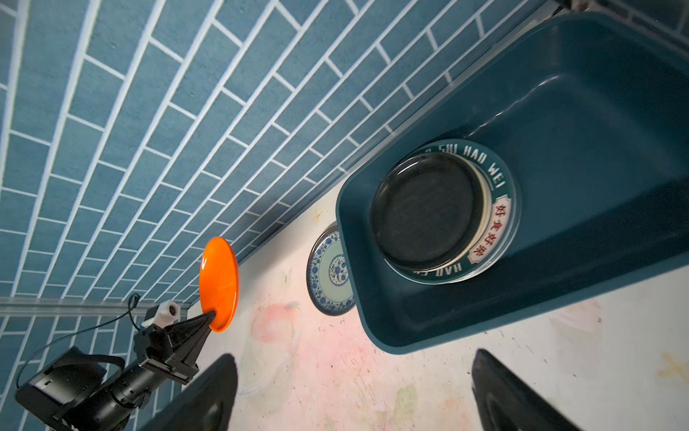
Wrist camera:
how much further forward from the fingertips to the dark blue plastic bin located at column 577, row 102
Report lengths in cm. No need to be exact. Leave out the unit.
25
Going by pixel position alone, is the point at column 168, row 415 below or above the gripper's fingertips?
below
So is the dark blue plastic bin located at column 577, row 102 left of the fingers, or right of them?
right
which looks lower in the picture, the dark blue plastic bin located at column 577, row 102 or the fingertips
the fingertips
